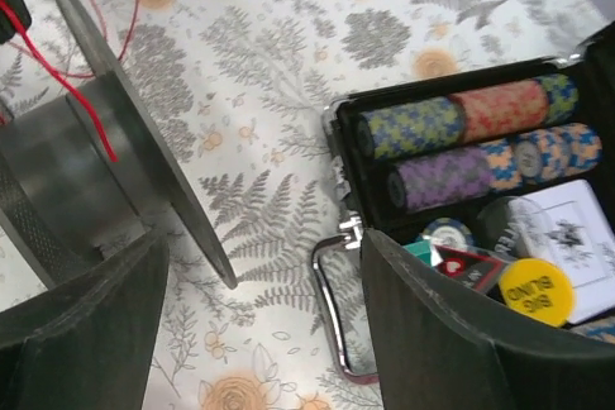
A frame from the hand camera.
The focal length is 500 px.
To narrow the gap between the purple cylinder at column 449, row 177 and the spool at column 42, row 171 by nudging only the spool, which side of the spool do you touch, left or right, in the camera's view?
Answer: Left
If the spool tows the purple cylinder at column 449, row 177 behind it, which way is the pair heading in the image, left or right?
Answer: Left
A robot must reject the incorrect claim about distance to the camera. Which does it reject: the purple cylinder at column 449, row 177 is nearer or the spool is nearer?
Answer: The purple cylinder is nearer
